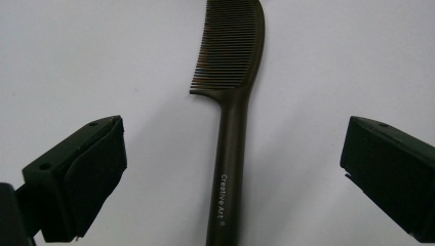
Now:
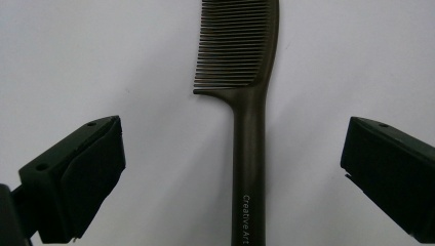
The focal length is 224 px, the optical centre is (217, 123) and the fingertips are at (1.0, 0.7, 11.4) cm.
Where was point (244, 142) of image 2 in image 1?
[227, 133]
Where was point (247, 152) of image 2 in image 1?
[229, 138]
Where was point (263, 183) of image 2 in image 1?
[241, 167]
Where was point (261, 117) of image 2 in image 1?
[243, 112]
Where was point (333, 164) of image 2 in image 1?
[311, 161]
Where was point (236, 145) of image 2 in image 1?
[220, 135]
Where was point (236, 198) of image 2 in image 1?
[215, 182]
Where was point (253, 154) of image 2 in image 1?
[234, 140]
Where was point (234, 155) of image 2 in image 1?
[218, 143]
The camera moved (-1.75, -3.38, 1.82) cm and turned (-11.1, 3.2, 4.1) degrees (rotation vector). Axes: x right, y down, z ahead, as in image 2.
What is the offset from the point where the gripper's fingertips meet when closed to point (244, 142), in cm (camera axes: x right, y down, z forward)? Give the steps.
Match in image 1: (227, 133)
Lens distortion: small
Corrected for the turn = (227, 133) rotated by (11.1, -3.2, -4.1) degrees = (214, 89)
Parallax in y = 89 - 142 = -53 px
Pixels from centre = 89 - 123 = -34 px
Depth = (focal length * move down - pixels from centre * move ahead) / parallax = (224 * (-3.38) - (-34) * 1.82) / (-53) = (-757.12 - (-61.88)) / (-53) = -695.24 / (-53) = 13.1 cm
Right of the camera = (x - centre x) * depth / focal length = (244 - 217) * 13.1 / 224 = 1.6 cm
Down from the camera = (y - centre y) * depth / focal length = (142 - 123) * 13.1 / 224 = 1.1 cm
Offset = (right, down, depth) - fingertips = (1.6, 1.1, 13.1) - (1.0, 0.7, 11.4) = (0.6, 0.4, 1.7) cm
If I closed now, would that point be between the fingertips? no
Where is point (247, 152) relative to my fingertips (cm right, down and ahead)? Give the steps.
Match in image 1: (229, 138)
Lens distortion: small
Corrected for the turn = (229, 138) rotated by (11.1, -3.2, -4.1) degrees = (216, 94)
Parallax in y = 94 - 152 = -58 px
Pixels from centre = 94 - 123 = -29 px
Depth = (focal length * move down - pixels from centre * move ahead) / parallax = (224 * (-3.38) - (-29) * 1.82) / (-58) = (-757.12 - (-52.78)) / (-58) = -704.34 / (-58) = 12.1 cm
Right of the camera = (x - centre x) * depth / focal length = (247 - 217) * 12.1 / 224 = 1.6 cm
Down from the camera = (y - centre y) * depth / focal length = (152 - 123) * 12.1 / 224 = 1.6 cm
Offset = (right, down, depth) - fingertips = (1.6, 1.6, 12.1) - (1.0, 0.7, 11.4) = (0.6, 0.9, 0.7) cm
If I closed now, would that point be between the fingertips? maybe
